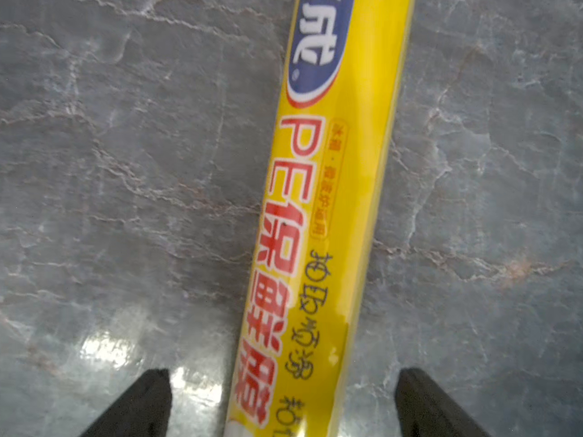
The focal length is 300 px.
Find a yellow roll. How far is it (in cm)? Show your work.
Pixel: (328, 209)
Edge pixels: (261, 207), (374, 227)
Span in the image = √((374 - 261)² + (227 - 207)²) = 115 px
True span ≈ 3.6 cm
Distance = focal length · true span / span in the image = 300 · 3.6 / 115 = 9.4 cm
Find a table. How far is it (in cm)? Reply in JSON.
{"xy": [30, 182], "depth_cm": 11.1}
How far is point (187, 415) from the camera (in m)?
0.13
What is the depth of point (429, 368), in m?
0.15
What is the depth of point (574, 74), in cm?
14.8
